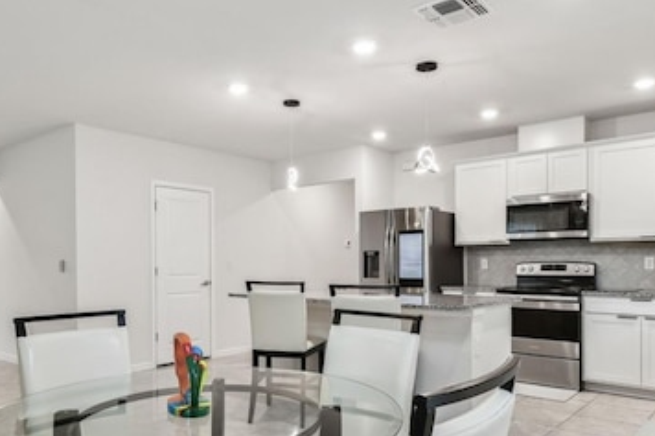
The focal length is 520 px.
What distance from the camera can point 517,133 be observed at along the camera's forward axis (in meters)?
5.67

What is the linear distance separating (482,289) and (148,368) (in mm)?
3664

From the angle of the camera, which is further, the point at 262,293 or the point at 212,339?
the point at 212,339

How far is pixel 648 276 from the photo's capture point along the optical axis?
499cm

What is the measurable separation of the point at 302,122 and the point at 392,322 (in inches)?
104

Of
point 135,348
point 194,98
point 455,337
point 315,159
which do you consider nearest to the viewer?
point 455,337

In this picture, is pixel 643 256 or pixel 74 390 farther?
pixel 643 256

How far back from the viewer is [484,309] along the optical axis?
11.1ft

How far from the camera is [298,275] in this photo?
7.38 meters

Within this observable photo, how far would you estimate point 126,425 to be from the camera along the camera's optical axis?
1.76 m

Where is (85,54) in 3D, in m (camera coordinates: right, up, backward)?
(-1.60, 1.07, -3.45)

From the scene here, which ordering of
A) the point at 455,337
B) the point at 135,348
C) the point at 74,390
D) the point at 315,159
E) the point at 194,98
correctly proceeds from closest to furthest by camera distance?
the point at 74,390 < the point at 455,337 < the point at 194,98 < the point at 135,348 < the point at 315,159

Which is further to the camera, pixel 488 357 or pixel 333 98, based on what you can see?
pixel 333 98

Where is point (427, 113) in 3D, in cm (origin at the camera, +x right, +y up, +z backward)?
(92, 96, -503)

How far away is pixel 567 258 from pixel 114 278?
15.2 ft

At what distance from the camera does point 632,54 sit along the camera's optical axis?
3711 millimetres

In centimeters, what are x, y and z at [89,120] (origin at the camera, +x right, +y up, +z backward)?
(-232, 93, -503)

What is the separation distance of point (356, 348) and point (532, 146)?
3.92 meters

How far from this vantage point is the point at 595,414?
3957 millimetres

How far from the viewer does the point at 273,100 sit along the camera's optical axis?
452cm

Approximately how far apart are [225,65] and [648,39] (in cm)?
272

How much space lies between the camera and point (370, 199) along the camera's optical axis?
6375mm

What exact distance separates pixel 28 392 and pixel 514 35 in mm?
3264
